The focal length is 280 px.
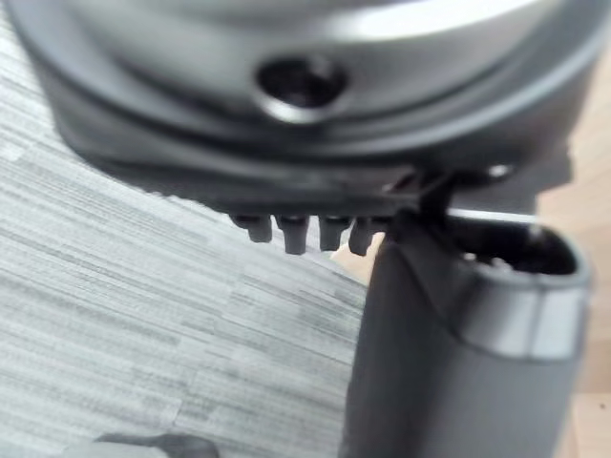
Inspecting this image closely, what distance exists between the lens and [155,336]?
1.548 feet

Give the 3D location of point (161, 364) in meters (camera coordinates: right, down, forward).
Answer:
(-0.255, 0.191, 0.461)

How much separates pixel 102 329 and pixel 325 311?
1.276 feet

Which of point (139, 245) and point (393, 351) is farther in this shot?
point (139, 245)

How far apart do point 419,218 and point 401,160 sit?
0.01 metres

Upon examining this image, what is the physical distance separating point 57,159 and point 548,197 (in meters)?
0.75

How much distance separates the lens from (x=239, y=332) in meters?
0.53

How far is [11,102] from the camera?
0.51m

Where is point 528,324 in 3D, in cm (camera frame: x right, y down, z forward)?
(3.2, 1.2, 4.4)

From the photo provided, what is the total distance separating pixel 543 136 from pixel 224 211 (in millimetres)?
72

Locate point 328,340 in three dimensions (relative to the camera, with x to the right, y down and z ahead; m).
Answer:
(0.021, 0.193, 0.586)

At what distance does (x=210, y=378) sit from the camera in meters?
0.48

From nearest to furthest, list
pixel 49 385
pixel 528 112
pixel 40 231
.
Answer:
pixel 528 112 < pixel 49 385 < pixel 40 231

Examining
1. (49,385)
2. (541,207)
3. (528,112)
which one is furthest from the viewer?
(49,385)

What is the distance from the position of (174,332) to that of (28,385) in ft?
0.64

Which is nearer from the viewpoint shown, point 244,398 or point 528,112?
point 528,112

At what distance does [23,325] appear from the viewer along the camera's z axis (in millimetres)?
409

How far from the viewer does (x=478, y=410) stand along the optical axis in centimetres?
4.6

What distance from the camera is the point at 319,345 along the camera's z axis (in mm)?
574

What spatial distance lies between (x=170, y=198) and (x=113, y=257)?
5.82 inches

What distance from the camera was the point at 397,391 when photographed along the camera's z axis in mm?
57

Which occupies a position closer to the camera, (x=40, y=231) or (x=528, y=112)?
(x=528, y=112)

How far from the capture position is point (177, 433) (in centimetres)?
43.8
